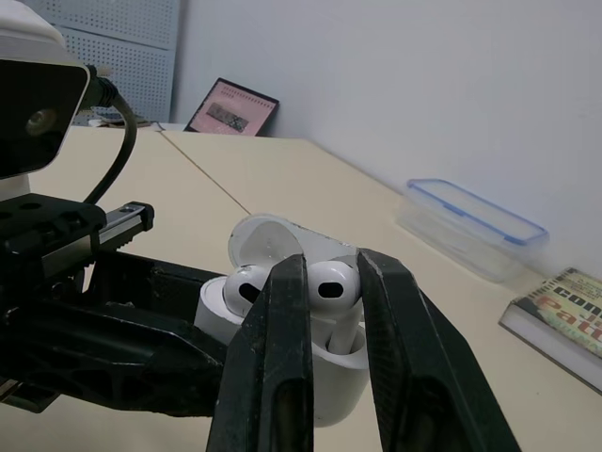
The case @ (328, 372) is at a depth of 98 mm.
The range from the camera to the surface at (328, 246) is 101 mm.
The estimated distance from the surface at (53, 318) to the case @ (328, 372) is 78 mm.
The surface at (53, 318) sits 102 mm from the camera.
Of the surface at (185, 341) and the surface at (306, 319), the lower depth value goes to the surface at (306, 319).
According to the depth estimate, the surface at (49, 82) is 104 mm from the camera.
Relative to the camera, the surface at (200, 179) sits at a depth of 559 mm.
